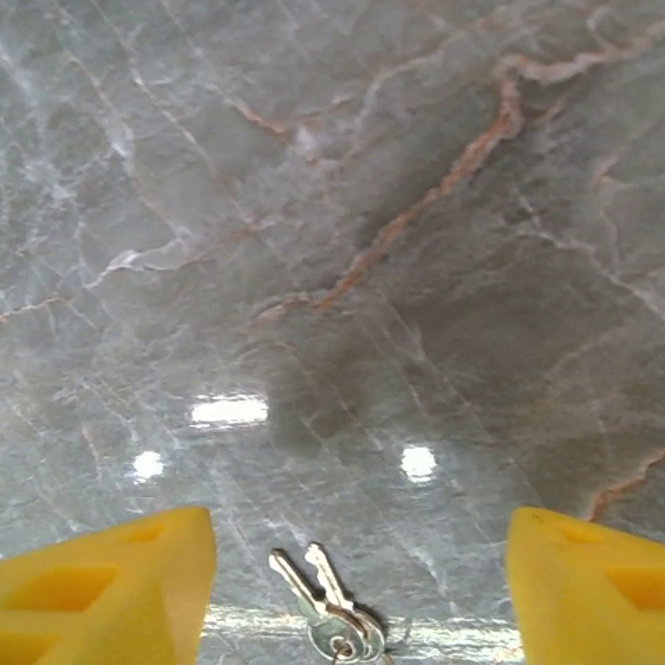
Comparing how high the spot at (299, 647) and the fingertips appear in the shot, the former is lower.
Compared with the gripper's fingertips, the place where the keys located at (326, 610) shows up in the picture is lower.
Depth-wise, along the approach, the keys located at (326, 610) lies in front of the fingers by 1.0cm.
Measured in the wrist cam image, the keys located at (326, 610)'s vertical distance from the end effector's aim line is 3.4cm down.
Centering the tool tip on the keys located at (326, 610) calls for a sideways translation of 0.8cm left.
